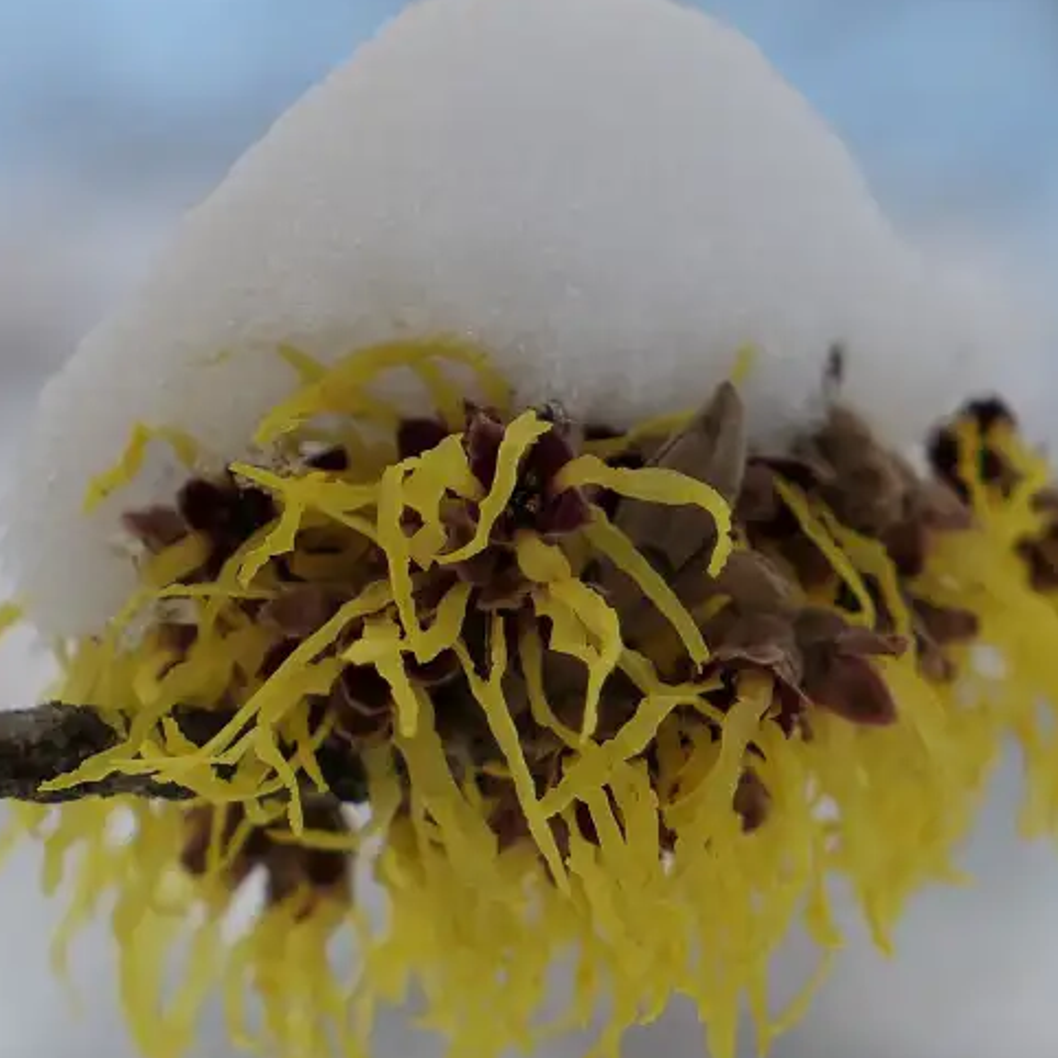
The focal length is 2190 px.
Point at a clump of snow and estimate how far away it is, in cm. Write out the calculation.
Pixel: (503, 246)
Edge pixels: (49, 385), (846, 154)
Size in the image = sqrt((846 - 49)^2 + (385 - 154)^2) = 830 px
Actual size: about 3.5 cm
Depth = focal length * actual size / size in the image = 2190 * 3.5 / 830 = 9.2 cm
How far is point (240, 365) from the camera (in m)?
0.090
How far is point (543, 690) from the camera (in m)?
0.087
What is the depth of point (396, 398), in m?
0.089
